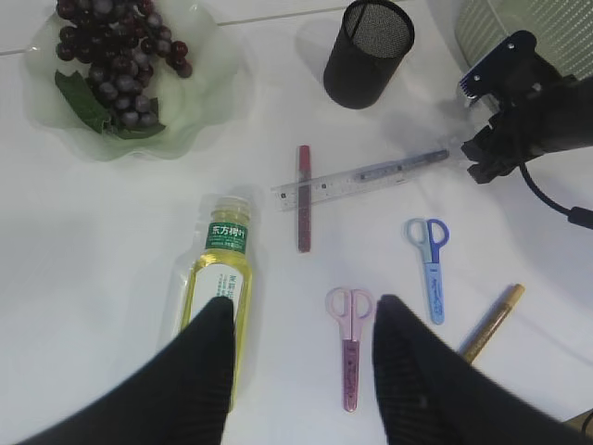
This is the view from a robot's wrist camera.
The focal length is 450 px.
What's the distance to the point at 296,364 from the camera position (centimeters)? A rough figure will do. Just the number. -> 47
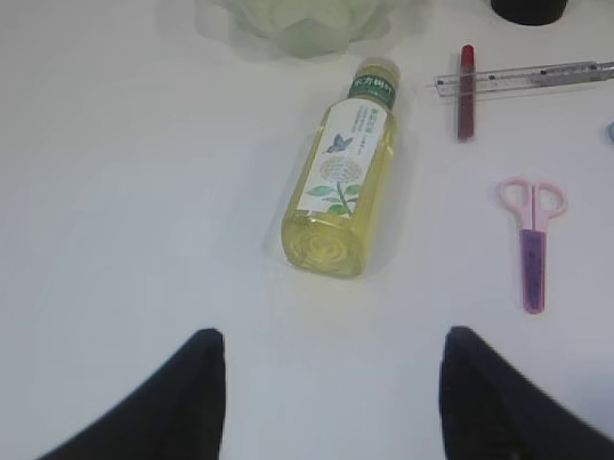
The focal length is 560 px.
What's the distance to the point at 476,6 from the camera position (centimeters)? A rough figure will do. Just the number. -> 62
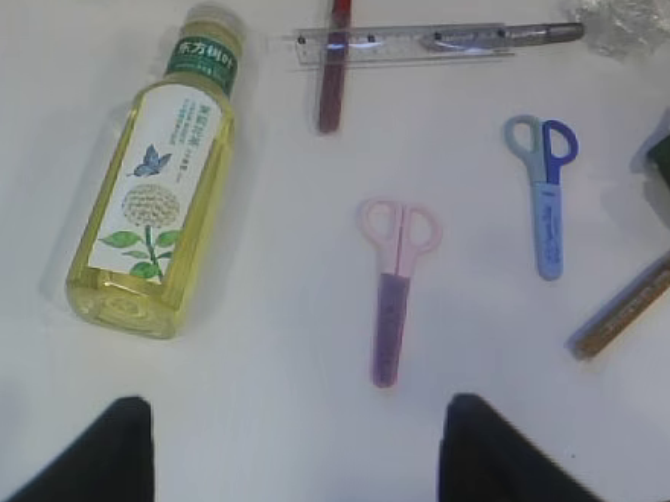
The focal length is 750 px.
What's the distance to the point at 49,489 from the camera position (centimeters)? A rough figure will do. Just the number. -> 9
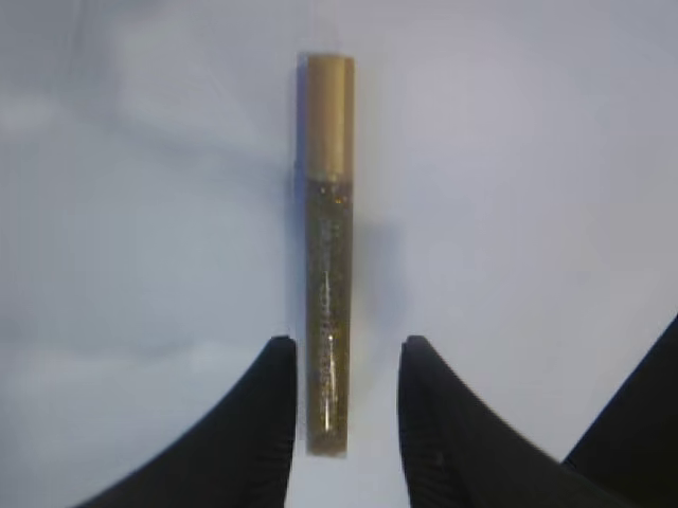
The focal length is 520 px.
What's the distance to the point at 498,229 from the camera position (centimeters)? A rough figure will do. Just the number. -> 16
